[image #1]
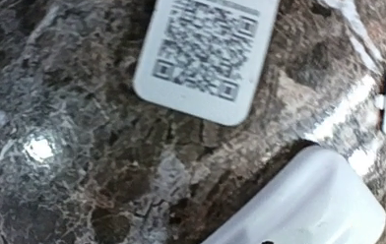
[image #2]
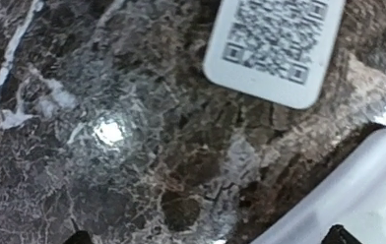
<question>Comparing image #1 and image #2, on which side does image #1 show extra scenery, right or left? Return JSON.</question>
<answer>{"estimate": "right"}</answer>
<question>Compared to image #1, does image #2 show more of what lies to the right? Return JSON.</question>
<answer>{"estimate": "no"}</answer>
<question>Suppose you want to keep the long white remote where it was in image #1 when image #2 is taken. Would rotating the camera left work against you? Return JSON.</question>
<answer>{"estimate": "yes"}</answer>
